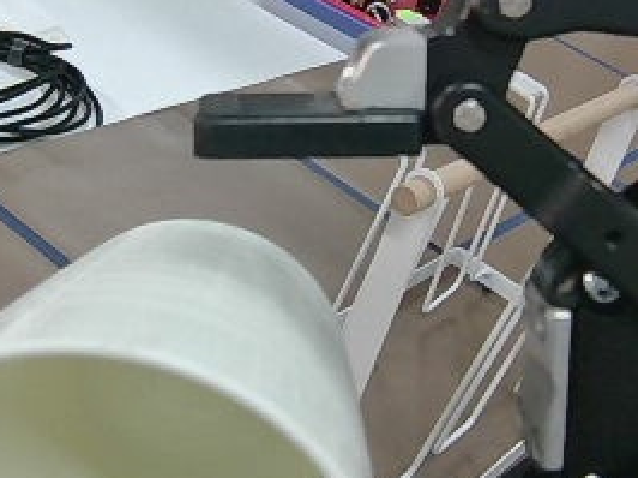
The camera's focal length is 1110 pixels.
The estimated depth of the spot at column 178, row 166 from the camera is 30.5 in.
Seen from the camera, of the spot at column 274, row 311 and the spot at column 382, row 325 the further one is the spot at column 382, row 325.
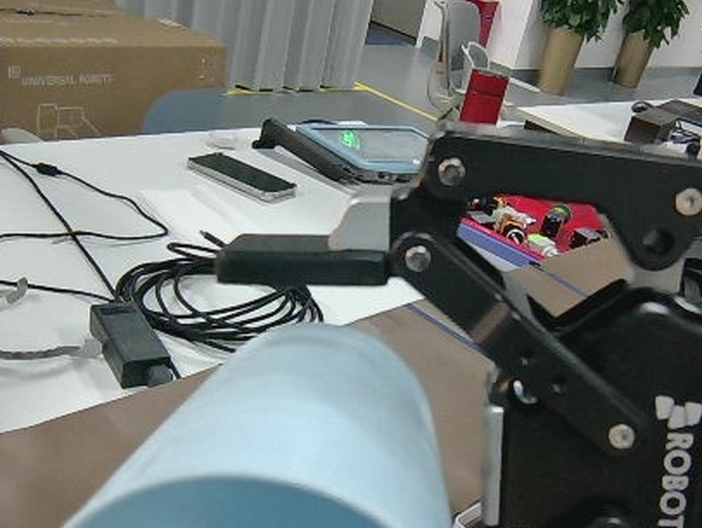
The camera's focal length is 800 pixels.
The estimated depth of the spot at column 306, row 525 from the camera is 7.3 in.
Seen from the camera, of the spot at column 490, row 132 and the spot at column 25, row 224 the further one is the spot at column 25, row 224.
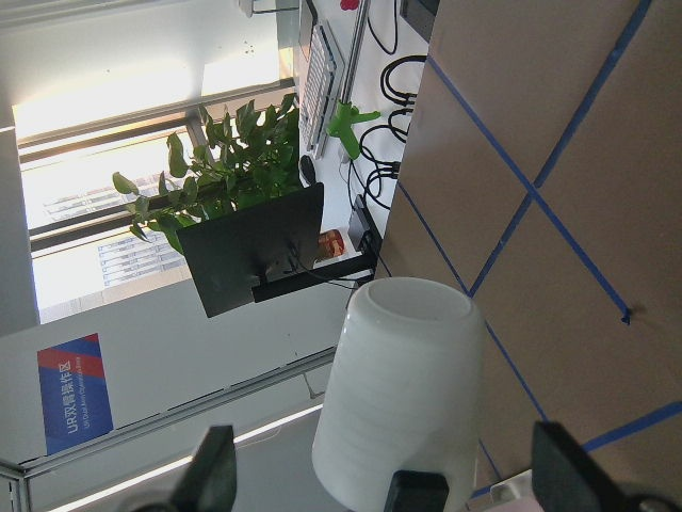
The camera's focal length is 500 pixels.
The estimated depth of the spot at column 594, row 163 from the camera is 17.2 in.
Seen from the camera, of the spot at column 509, row 32 and the spot at column 58, row 362 the further one is the spot at column 58, row 362.
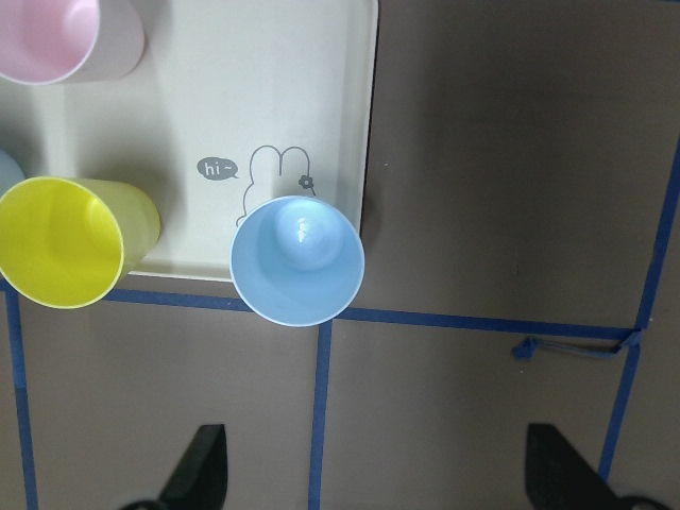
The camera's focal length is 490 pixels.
The estimated depth of the spot at column 593, row 325 from the camera is 14.8 in.
Seen from the camera, of the spot at column 497, row 183 and the spot at column 320, row 442 the further one is the spot at column 320, row 442.
